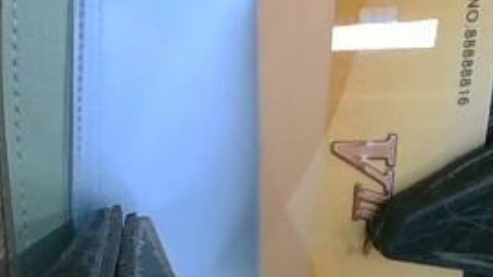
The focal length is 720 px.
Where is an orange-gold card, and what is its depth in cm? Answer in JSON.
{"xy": [369, 123], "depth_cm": 15.8}
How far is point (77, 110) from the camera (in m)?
0.135
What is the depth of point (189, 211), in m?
0.156
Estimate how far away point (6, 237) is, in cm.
13.6
